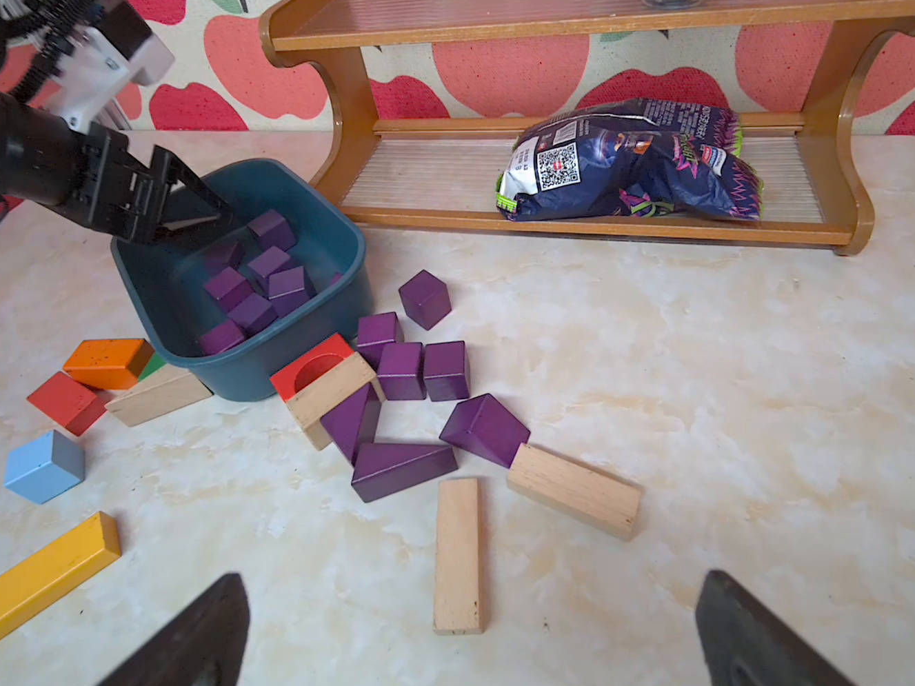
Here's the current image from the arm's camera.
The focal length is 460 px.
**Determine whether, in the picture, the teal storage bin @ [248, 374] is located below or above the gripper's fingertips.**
Above

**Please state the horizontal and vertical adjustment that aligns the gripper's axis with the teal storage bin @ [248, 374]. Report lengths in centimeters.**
15.9 cm to the left and 8.1 cm down

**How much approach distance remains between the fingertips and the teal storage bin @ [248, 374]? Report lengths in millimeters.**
About 221 mm

